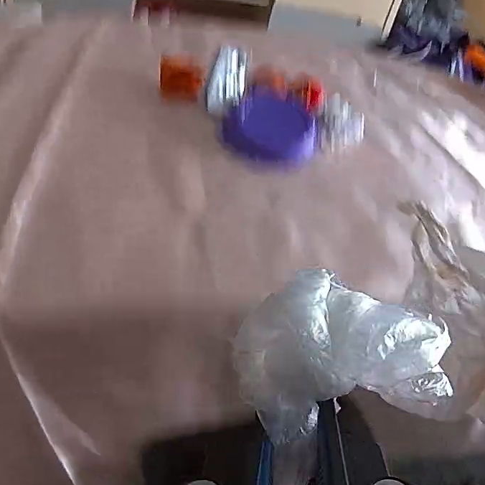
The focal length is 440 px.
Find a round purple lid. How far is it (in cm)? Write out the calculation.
Location: (269, 129)
Endpoints: (227, 112), (315, 145)
Size in the image = √((315 - 227)² + (145 - 112)²) = 94 px
Real size ≈ 7.3 cm
Distance from the camera = focal length × real size / size in the image = 440 × 7.3 / 94 = 34.2 cm
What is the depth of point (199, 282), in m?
0.23
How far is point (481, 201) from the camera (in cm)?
37.9
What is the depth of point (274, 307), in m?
0.11
